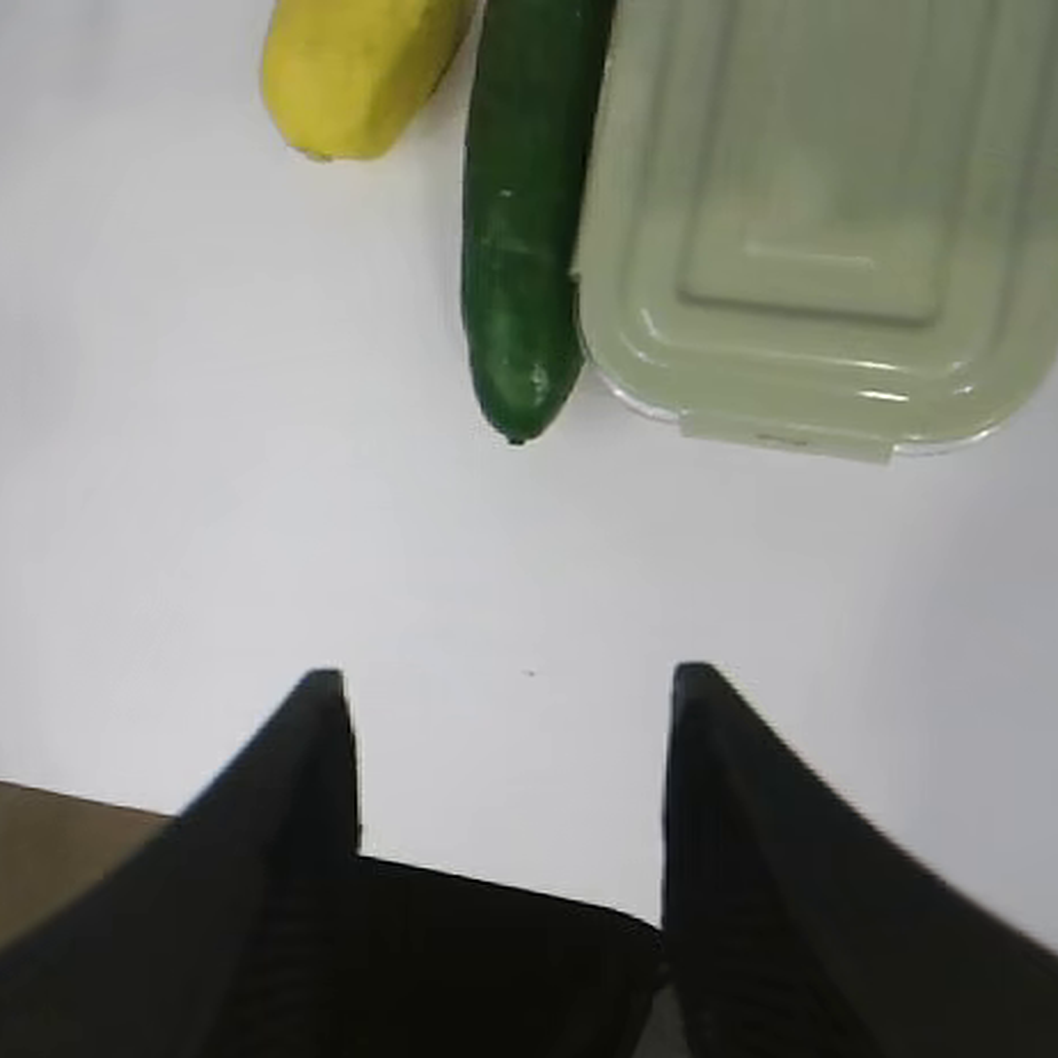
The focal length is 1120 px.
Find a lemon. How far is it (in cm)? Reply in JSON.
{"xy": [358, 69], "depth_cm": 29.5}
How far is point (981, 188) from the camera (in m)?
0.231
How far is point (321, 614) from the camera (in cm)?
34.8
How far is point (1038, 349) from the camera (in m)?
0.233
